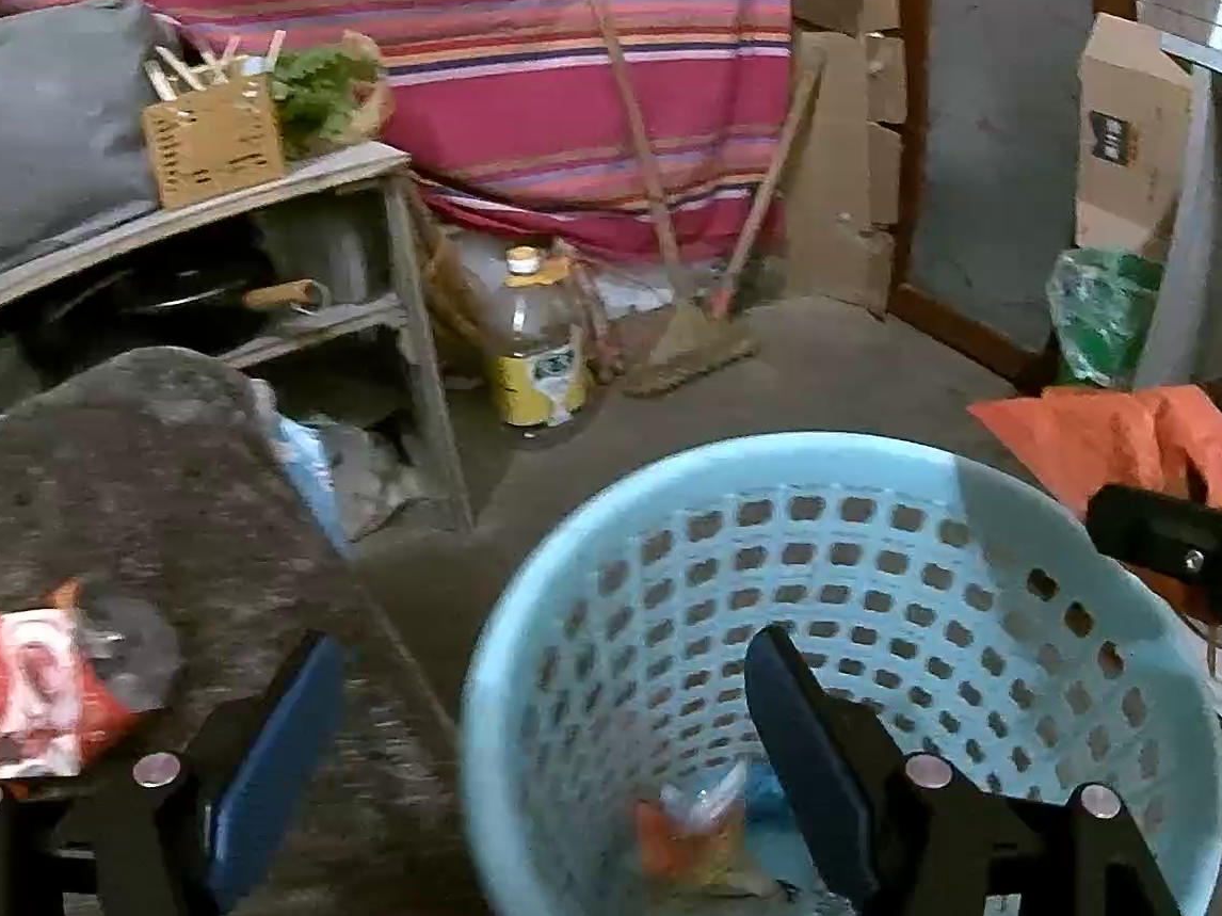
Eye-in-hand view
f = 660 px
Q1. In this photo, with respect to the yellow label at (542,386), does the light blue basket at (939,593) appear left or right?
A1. right

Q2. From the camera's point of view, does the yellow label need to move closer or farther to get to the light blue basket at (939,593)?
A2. closer

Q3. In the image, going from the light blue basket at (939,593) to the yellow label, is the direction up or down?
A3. up

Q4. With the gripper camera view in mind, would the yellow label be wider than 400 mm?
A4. no

